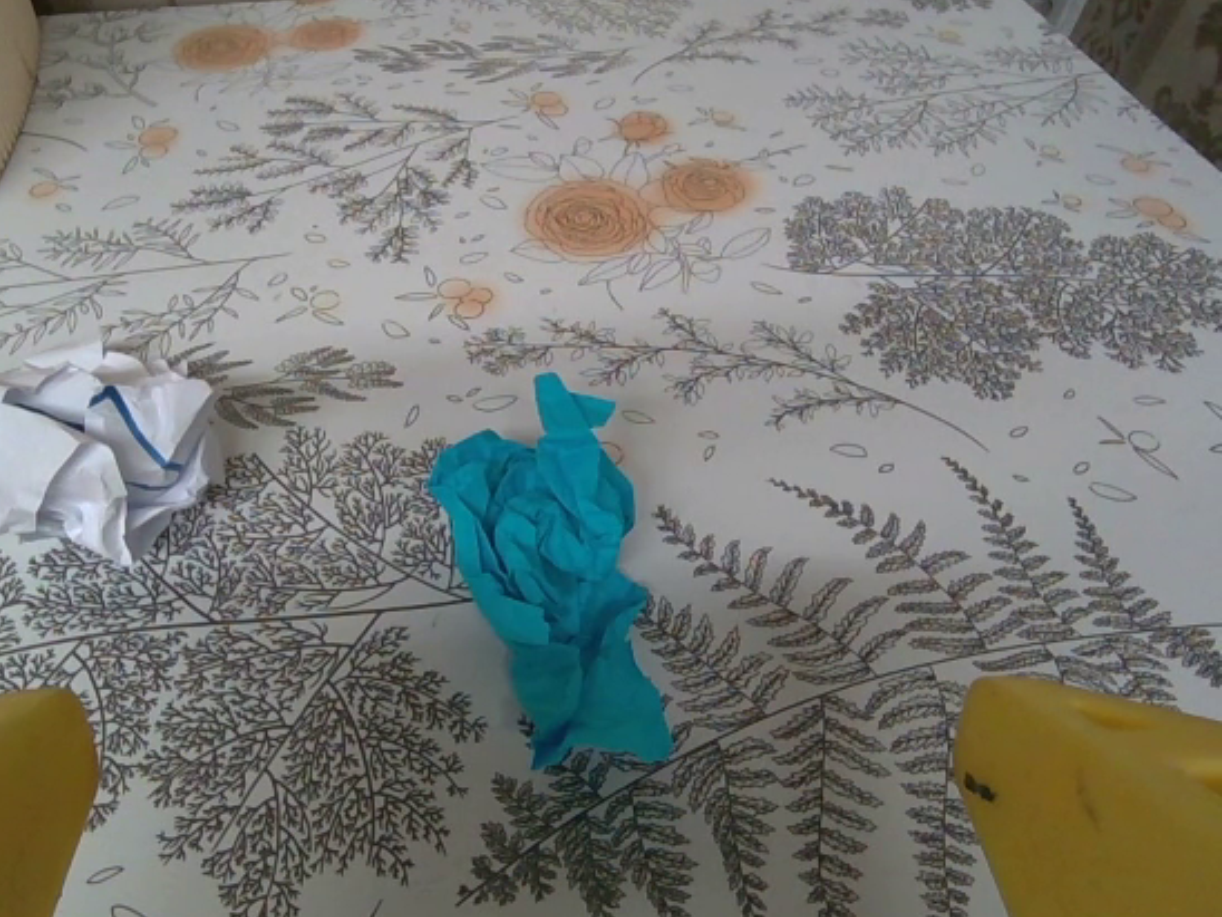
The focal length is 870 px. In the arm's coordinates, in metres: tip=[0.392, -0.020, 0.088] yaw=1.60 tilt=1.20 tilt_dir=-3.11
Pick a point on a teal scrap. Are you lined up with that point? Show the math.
Teal scrap: pixel (542, 563)
Where the gripper would land, going straight down: (531, 904)
Offset right in the image ≈ 0.005 m
Offset up in the image ≈ 0.054 m
Image right, in the arm's axes = (cos(yaw), sin(yaw)) = (cos(1.60), sin(1.60)) = (-0.029, 1.000)
Image up, in the arm's axes = (-sin(yaw), cos(yaw)) = (-1.000, -0.029)
Move = offset right × image right + offset up × image up = 0.005 × (-0.029, 1.000) + 0.054 × (-1.000, -0.029) = (-0.054, 0.003) m
Goal = tip + move = (0.392, -0.020) + (-0.054, 0.003) = (0.338, -0.017) m
Length of the move = √((-0.054)² + 0.003²) = 0.054 m
Lined up (within 0.02 m)? 0.054 ≥ 0.02, so no
